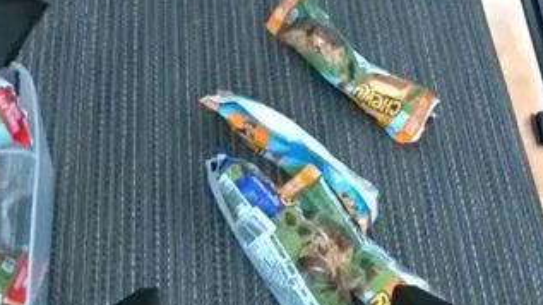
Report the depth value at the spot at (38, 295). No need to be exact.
0.28 metres.

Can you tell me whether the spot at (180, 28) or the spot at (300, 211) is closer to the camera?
The spot at (300, 211).

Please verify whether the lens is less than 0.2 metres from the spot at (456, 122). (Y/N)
N.

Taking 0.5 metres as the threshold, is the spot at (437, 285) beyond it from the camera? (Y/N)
N.

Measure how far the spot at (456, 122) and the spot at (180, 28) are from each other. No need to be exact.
0.21 metres.

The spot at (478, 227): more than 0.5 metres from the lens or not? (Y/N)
N.

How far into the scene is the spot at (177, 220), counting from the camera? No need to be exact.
0.34 metres.

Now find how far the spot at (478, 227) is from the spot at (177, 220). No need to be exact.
0.20 metres.

